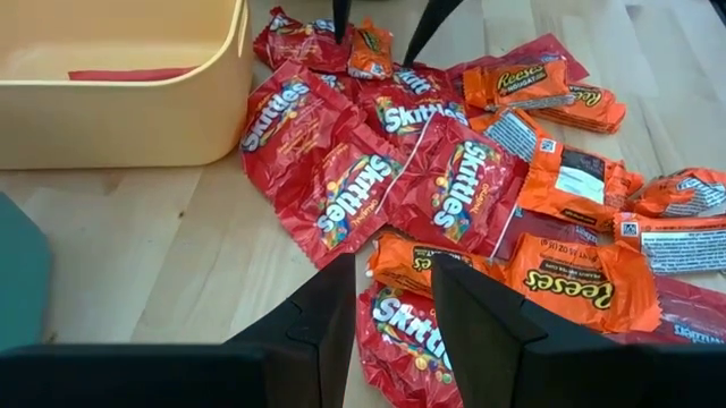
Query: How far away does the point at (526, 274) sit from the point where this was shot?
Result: 19.1 centimetres
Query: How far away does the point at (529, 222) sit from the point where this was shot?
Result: 21.5 centimetres
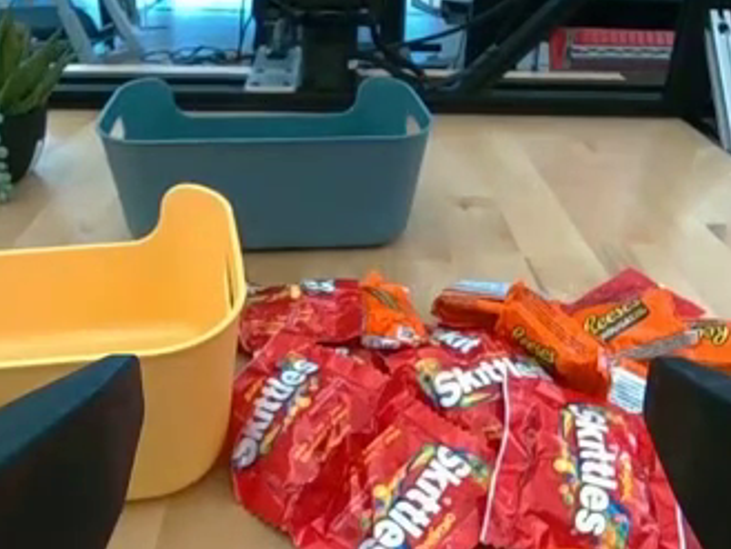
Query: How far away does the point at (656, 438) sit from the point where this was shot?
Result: 10.7 centimetres
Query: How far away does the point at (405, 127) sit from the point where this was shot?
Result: 50.2 centimetres
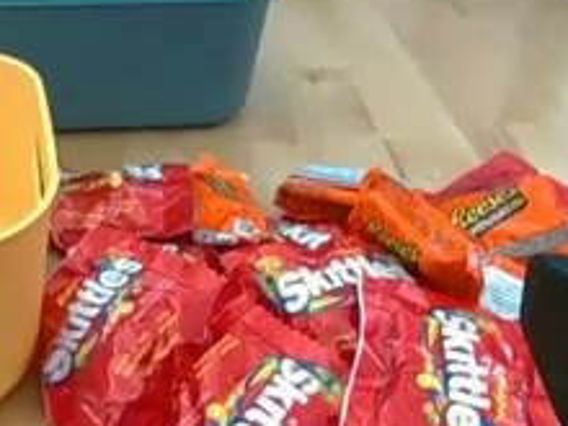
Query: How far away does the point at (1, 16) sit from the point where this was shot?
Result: 38.7 centimetres
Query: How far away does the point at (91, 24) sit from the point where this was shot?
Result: 40.1 centimetres
